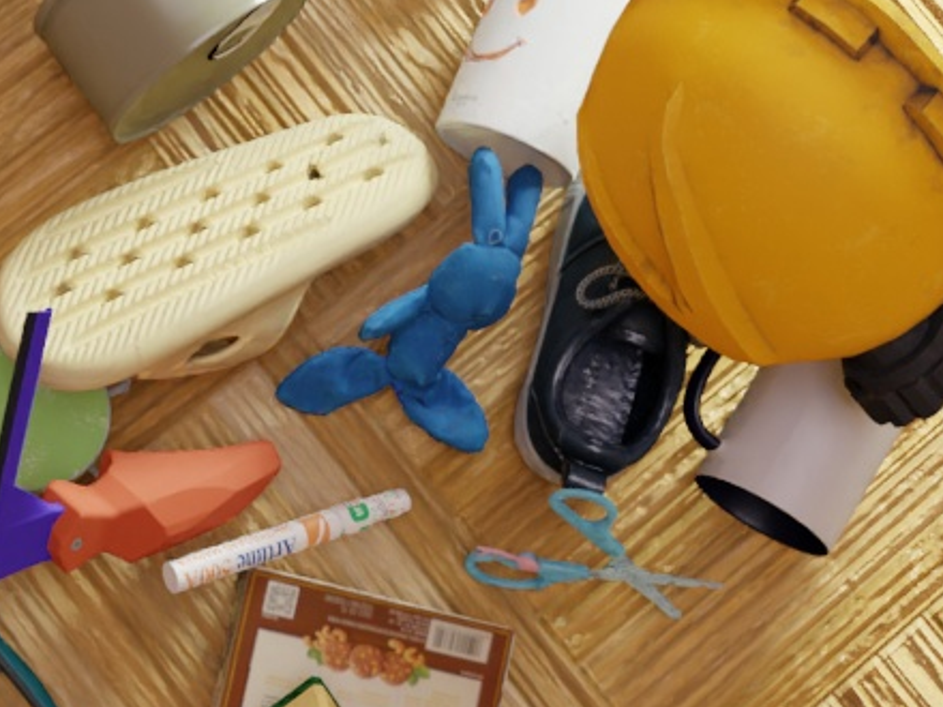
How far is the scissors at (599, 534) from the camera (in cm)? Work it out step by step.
Edge pixels: (478, 547), (717, 589)
Actual span across the view ≈ 12.6 cm
Span in the image = √((717 − 478)² + (589 − 547)²) = 243 px
Focal length ≈ 1970 px
Depth = focal length × actual span / span in the image = 1970 × 12.6 / 243 = 102.1 cm
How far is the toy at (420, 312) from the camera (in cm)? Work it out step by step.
Edge pixels: (491, 149), (424, 430)
Actual span across the view ≈ 15.2 cm
Span in the image = √((491 − 424)² + (430 − 149)²) = 289 px
Depth = focal length × actual span / span in the image = 1970 × 15.2 / 289 = 103.6 cm
